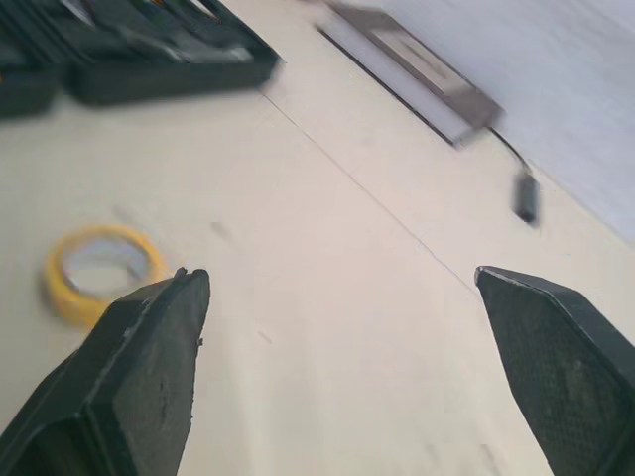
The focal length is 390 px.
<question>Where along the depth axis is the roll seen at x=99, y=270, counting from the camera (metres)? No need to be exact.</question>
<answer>0.17</answer>
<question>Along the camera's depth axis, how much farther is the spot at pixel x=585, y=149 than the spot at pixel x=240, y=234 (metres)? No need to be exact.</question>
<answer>0.33</answer>
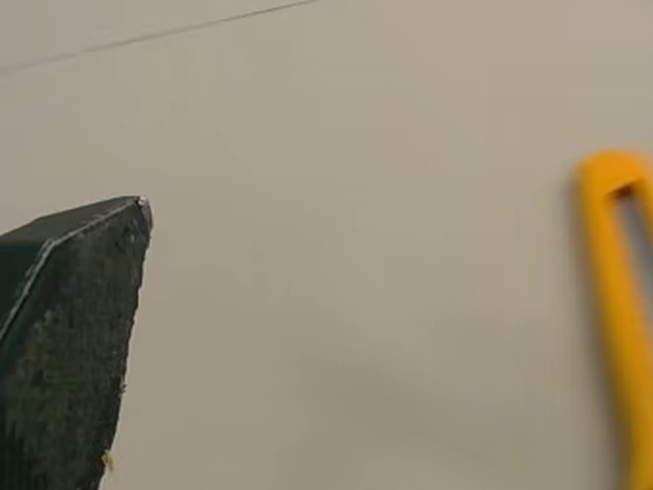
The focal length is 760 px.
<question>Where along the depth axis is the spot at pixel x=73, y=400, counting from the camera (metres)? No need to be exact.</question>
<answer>0.07</answer>
